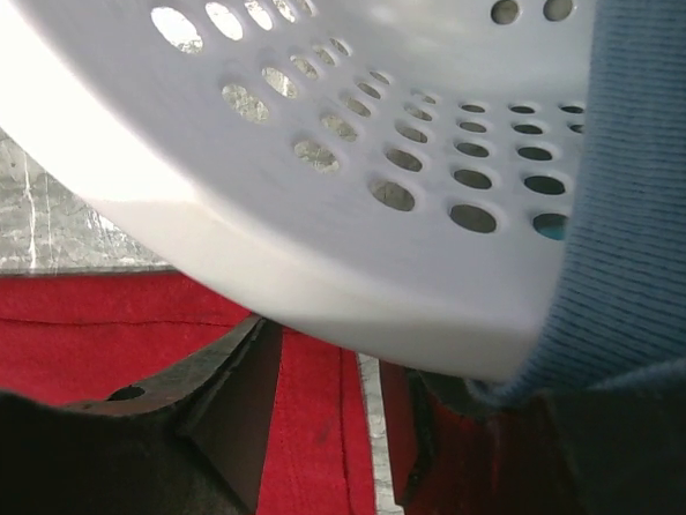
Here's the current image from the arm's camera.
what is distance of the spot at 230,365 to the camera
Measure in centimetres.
9.2
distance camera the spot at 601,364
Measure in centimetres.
6.4
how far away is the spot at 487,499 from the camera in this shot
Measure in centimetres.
4.6
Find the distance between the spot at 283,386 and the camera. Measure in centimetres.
17.3
